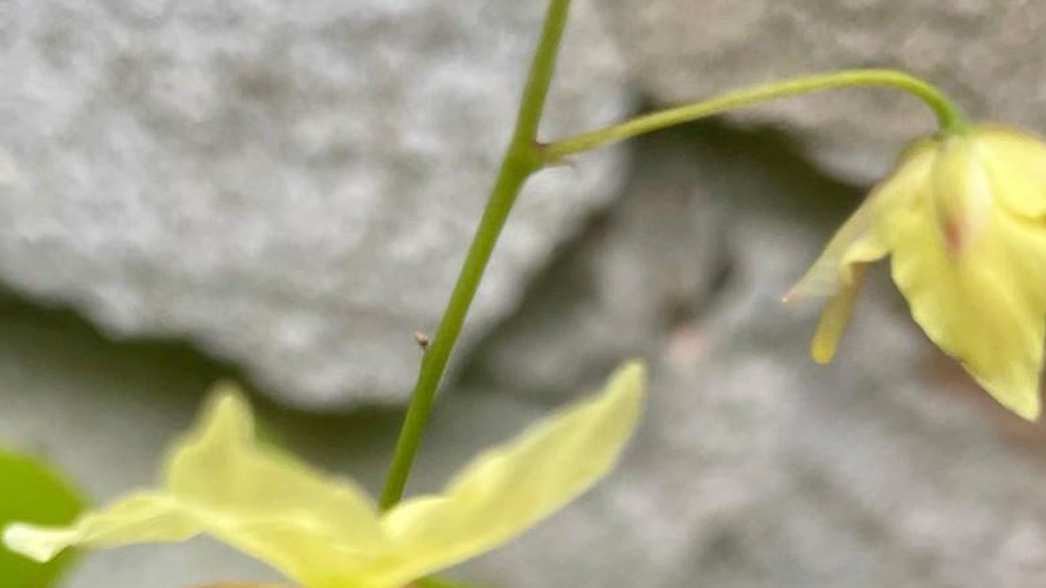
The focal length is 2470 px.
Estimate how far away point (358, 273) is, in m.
0.20
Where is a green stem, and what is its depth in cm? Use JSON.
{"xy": [539, 64], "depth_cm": 13.9}
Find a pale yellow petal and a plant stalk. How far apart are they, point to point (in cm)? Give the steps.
Pale yellow petal: at (513, 484), depth ≈ 12.9 cm
Plant stalk: at (757, 97), depth ≈ 14.0 cm
Gap across the image ≈ 2.6 cm
Depth gap = 14.0 - 12.9 = 1.1 cm
Straight-line distance = √(gap across the image² + depth gap²) = √(2.6² + 1.1²) = 2.8 cm
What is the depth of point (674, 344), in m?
0.21
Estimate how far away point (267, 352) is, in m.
0.20
